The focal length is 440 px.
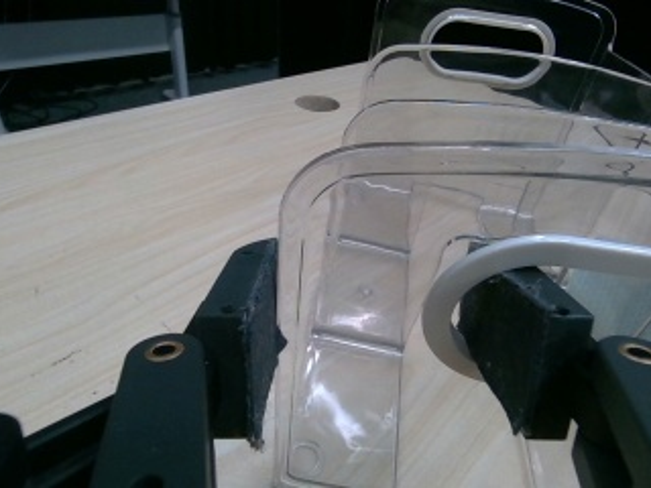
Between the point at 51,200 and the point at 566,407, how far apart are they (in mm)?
329

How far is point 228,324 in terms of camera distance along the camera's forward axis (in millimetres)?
72

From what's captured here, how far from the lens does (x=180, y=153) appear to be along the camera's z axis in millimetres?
371

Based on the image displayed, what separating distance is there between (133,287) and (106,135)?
0.664 feet

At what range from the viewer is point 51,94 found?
1.950 m

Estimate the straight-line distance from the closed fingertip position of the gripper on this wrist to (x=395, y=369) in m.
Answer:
0.115

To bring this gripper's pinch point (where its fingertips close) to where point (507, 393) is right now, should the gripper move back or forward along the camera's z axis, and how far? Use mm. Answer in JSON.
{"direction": "back", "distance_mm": 32}

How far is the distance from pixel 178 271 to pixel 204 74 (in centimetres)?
235.0

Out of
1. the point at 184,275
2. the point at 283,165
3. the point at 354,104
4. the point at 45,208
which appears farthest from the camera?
the point at 354,104

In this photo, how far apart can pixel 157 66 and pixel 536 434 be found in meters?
2.477

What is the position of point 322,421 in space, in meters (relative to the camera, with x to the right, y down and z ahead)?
(-0.001, 0.076, 0.187)

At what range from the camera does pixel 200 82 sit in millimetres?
2304

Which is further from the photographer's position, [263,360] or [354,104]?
[354,104]

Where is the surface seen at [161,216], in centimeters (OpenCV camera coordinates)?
(-11.1, -1.8, 30.1)

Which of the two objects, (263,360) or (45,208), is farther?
(45,208)

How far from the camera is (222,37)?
7.598 ft

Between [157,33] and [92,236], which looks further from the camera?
[157,33]

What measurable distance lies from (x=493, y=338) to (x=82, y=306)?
0.217 metres

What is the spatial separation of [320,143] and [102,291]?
9.34 inches

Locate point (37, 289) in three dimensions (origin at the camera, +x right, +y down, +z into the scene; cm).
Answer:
(-15.5, 2.5, 23.8)

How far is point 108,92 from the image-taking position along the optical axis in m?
2.073

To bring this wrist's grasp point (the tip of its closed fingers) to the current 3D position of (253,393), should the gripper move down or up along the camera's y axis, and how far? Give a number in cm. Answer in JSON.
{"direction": "down", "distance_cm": 1.8}

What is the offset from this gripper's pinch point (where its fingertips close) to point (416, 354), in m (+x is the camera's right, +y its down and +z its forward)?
(0.034, 0.048, 0.108)

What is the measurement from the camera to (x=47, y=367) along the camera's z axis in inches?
7.95

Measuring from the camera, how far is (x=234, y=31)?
7.690 feet

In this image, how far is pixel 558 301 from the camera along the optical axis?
2.84 inches

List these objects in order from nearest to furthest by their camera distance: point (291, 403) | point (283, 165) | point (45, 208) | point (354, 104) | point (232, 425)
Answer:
1. point (232, 425)
2. point (291, 403)
3. point (45, 208)
4. point (283, 165)
5. point (354, 104)
